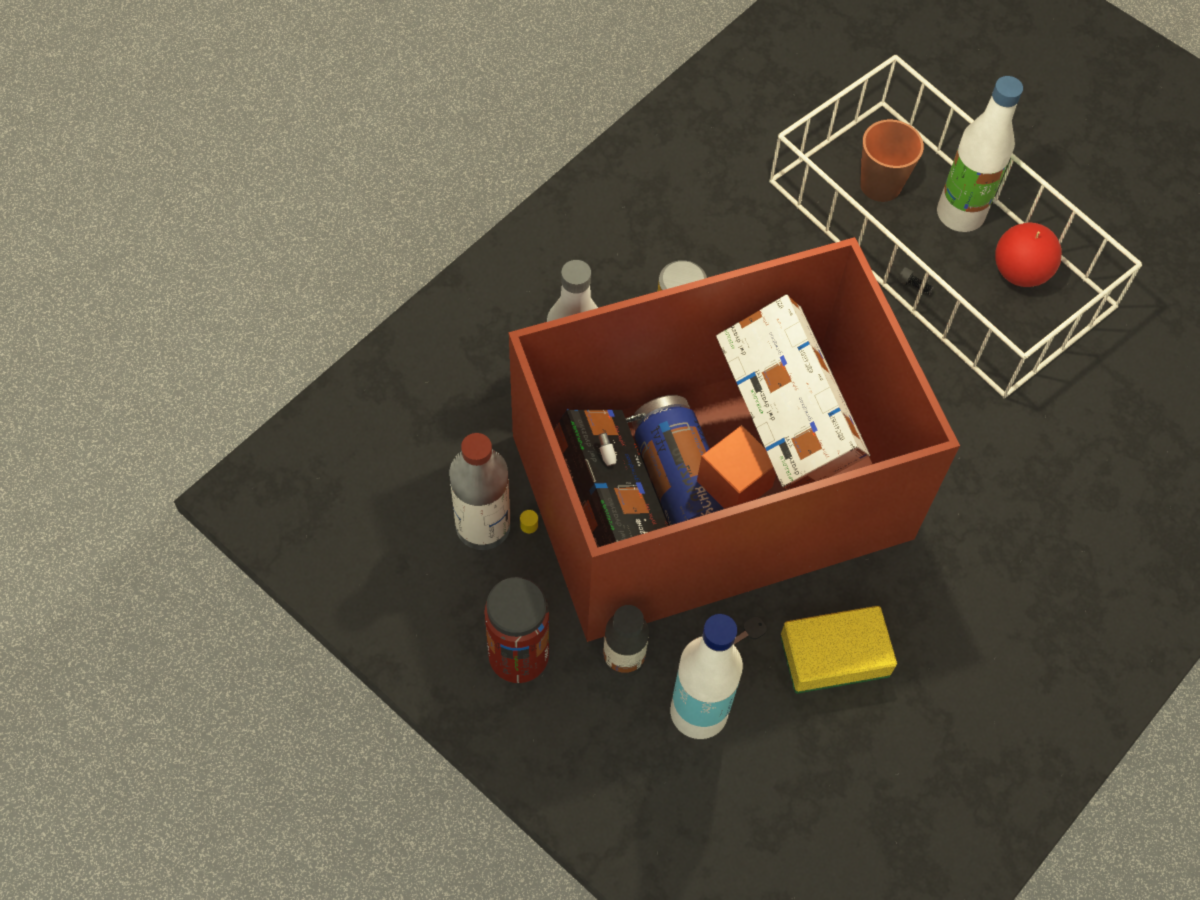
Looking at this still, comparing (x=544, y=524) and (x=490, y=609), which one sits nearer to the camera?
(x=490, y=609)

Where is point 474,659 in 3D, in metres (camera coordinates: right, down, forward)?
(-0.132, 0.220, 1.672)

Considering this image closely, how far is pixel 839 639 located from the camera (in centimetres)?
165.3

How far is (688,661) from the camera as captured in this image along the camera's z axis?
4.964ft

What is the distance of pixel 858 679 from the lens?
1661mm

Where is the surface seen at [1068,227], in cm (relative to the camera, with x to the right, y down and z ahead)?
(55.4, -26.3, 188.5)

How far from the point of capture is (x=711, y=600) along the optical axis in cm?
170.3

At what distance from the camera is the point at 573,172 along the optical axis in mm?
1972

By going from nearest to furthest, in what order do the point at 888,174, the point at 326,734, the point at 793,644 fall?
the point at 793,644 → the point at 888,174 → the point at 326,734

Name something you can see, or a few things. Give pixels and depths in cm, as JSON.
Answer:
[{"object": "bottle", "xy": [707, 680], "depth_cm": 150.3}, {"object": "bolt", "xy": [913, 280], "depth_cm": 189.5}]

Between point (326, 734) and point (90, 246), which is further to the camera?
point (90, 246)

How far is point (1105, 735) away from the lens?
1.653 meters

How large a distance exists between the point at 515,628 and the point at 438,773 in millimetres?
1057

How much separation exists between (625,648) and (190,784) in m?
1.170

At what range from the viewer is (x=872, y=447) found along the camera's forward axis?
1.775m

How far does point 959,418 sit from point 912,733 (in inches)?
15.12

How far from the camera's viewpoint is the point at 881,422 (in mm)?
1725

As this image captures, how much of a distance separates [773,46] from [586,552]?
2.861 feet
